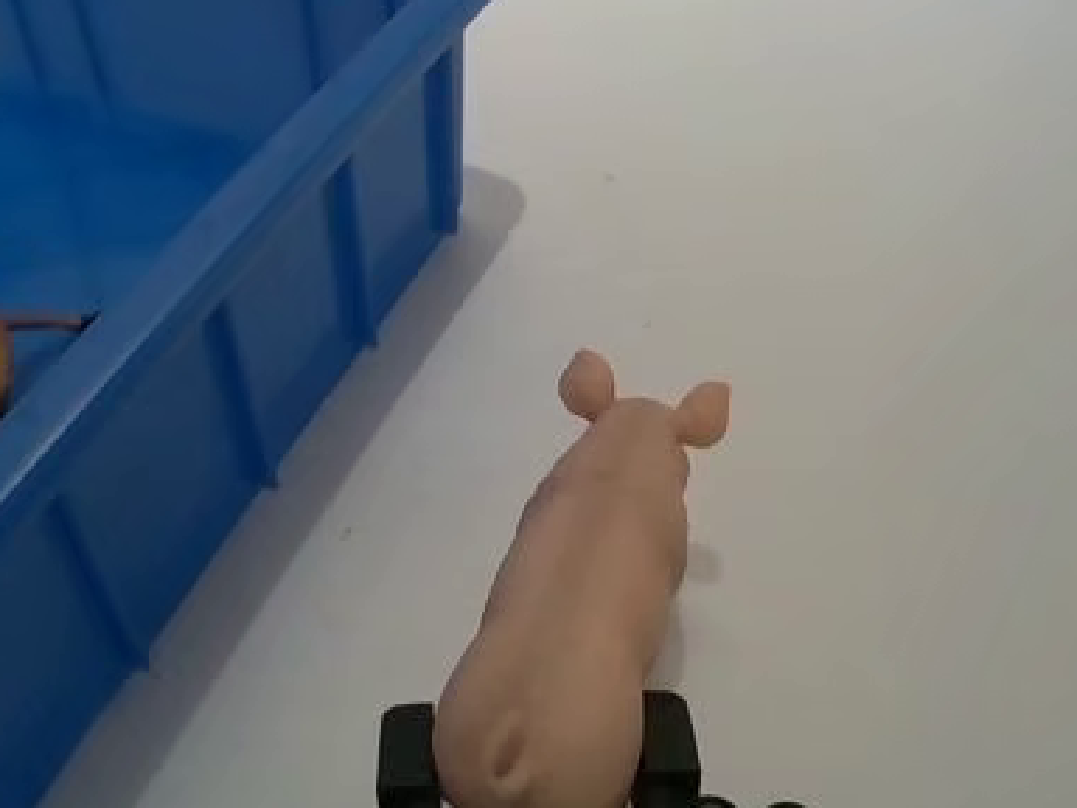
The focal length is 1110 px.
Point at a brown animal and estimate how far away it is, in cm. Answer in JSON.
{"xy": [542, 708], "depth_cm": 15.7}
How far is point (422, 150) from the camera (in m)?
0.259
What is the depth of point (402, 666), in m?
0.207
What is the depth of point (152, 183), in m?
0.301
